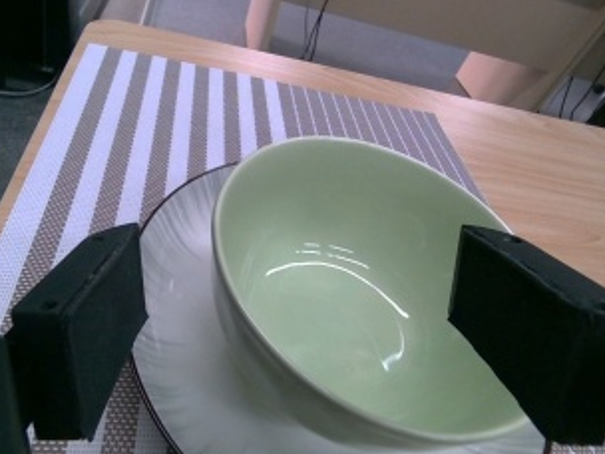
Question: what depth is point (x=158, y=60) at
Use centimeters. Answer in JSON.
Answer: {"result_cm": 32}

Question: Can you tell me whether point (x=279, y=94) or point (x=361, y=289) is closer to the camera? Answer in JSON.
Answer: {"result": "point (x=361, y=289)"}

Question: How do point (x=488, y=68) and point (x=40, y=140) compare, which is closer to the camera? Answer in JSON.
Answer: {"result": "point (x=40, y=140)"}

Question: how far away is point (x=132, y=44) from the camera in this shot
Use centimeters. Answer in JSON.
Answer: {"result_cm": 33}

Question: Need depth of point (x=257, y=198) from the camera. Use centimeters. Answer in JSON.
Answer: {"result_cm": 17}

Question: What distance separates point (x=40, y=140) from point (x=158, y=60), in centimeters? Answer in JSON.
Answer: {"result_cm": 13}

